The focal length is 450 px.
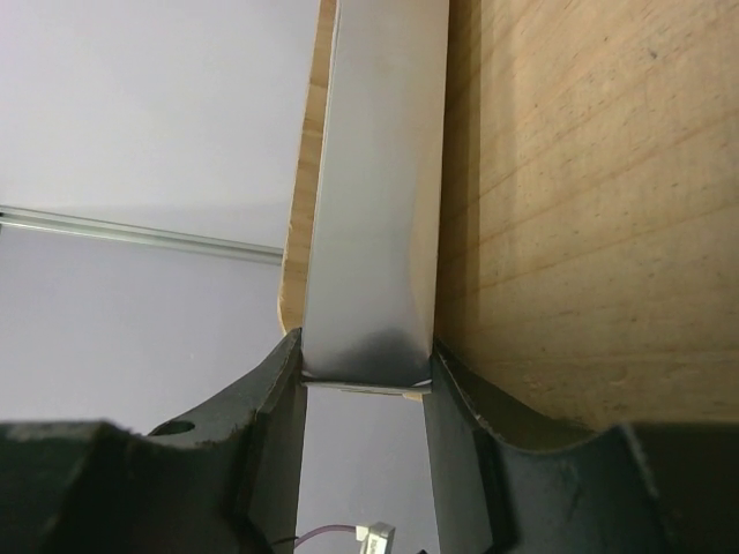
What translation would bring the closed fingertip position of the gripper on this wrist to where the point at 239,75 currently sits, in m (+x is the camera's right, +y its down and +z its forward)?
(-0.112, -0.194, 0.231)

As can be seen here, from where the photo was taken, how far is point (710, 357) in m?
0.063

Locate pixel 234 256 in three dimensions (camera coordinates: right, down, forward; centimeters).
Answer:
(-27.8, -5.0, 90.5)

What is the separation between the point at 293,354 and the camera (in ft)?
0.387

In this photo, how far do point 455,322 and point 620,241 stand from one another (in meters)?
0.067

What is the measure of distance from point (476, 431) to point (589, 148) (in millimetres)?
62

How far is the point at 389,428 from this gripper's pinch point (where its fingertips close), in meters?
0.849

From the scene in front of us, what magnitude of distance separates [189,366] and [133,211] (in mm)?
303

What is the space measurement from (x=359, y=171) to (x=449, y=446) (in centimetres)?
8.3

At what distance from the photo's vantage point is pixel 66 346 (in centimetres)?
80.8

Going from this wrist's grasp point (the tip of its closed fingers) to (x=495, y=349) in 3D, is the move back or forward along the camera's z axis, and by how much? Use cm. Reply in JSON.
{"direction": "back", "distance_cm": 3.1}

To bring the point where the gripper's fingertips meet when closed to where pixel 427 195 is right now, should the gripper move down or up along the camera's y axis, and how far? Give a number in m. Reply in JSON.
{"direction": "up", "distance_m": 0.045}

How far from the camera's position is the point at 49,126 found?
0.497m

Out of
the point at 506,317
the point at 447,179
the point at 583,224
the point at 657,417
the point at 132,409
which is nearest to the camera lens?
the point at 657,417

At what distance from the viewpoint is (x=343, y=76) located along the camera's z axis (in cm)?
14.2

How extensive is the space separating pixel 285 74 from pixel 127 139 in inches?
9.83

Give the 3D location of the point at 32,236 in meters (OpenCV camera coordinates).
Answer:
(-0.618, -0.083, 0.810)

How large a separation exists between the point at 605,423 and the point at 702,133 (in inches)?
1.98

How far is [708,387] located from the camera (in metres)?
0.063

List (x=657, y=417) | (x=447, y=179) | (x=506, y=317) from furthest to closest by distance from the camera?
(x=447, y=179) > (x=506, y=317) > (x=657, y=417)

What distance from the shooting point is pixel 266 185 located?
1.988ft

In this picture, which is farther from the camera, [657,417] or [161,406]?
[161,406]

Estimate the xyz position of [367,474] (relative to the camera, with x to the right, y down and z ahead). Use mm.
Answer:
(-13, 394, 920)

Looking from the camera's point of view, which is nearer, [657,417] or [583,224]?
[657,417]

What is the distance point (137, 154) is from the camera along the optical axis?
54.4 cm

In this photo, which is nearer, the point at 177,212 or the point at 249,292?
the point at 177,212

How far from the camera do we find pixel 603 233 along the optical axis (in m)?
0.086
